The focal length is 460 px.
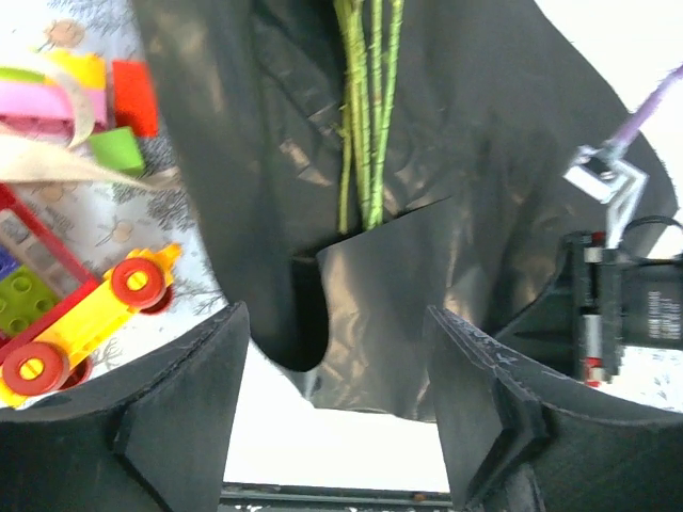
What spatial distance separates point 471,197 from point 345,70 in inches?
5.86

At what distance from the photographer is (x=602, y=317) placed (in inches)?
11.01

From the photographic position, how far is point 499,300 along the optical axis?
39.5cm

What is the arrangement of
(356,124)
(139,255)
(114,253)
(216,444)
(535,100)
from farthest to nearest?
(535,100) → (356,124) → (114,253) → (139,255) → (216,444)

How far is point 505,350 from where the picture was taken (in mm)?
103

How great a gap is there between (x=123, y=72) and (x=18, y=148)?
81 millimetres

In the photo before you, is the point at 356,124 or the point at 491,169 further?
the point at 491,169

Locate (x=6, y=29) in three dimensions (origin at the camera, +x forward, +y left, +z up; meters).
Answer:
(0.287, 0.209, 0.142)

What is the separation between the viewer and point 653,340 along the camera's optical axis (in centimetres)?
28.1

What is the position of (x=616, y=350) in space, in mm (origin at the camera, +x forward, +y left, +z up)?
(281, -171, -59)

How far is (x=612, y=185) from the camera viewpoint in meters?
0.287

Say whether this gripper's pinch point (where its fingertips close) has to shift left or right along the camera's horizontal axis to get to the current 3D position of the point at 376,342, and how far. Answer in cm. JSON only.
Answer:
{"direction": "right", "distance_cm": 2.8}

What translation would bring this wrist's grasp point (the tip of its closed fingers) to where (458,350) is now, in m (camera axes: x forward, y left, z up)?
(-0.040, -0.029, -0.002)

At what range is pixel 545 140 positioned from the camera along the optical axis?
43.2 cm

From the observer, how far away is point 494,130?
1.356 feet

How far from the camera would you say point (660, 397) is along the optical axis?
1.485 feet

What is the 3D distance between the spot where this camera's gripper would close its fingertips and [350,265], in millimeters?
200

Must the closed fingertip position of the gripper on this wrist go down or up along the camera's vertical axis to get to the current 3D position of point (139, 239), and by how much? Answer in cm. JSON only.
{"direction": "up", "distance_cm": 3.1}

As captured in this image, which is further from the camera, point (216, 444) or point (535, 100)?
point (535, 100)

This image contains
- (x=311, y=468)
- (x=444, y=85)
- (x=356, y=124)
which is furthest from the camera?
(x=444, y=85)

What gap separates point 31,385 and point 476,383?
8.71 inches

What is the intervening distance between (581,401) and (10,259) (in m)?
0.275

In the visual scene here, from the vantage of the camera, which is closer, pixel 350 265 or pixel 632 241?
pixel 350 265

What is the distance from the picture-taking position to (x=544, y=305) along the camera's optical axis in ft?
1.017

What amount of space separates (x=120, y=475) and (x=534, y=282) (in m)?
0.400

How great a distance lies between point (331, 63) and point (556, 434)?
13.77 inches

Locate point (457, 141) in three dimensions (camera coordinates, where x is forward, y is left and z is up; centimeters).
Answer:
(39.8, -10.1, 9.9)
